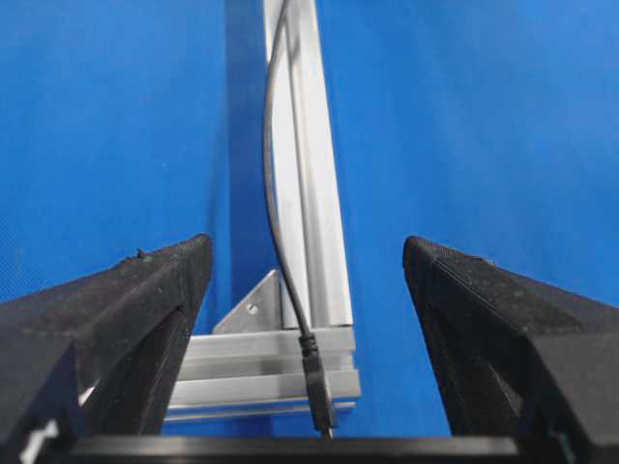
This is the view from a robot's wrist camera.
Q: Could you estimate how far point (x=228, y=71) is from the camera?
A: 0.359 metres.
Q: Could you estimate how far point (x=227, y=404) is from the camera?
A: 0.235 metres.
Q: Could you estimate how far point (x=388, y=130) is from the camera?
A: 0.347 metres.
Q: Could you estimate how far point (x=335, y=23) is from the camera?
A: 0.395 metres.
